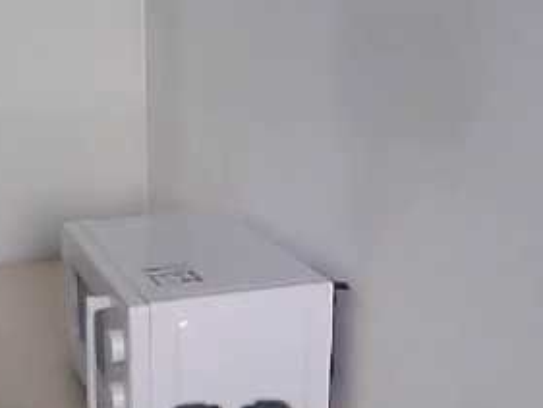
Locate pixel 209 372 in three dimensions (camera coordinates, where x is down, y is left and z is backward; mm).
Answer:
(222, 82, -1253)

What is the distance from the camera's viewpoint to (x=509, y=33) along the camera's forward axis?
93.7 cm

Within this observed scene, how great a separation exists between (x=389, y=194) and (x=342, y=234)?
0.458 ft

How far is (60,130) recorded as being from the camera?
201.3cm

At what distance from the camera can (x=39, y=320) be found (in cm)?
176.7

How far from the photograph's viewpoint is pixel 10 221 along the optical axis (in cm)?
203.3

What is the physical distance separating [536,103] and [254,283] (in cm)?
50.1

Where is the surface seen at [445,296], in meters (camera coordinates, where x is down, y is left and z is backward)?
(0.104, -0.195, -1.085)

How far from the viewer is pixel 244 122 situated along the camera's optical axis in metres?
1.562

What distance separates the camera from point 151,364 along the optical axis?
4.017 feet

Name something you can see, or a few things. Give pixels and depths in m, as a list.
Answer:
- white microwave (200, 323): 1.232 m

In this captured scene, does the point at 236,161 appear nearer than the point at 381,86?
No

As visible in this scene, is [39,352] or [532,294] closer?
[532,294]

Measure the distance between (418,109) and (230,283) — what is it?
1.185ft

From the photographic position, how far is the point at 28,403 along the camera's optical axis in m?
1.451

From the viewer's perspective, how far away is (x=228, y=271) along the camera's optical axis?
1325mm

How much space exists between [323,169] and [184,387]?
0.353 metres

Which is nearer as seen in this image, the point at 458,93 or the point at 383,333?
the point at 458,93
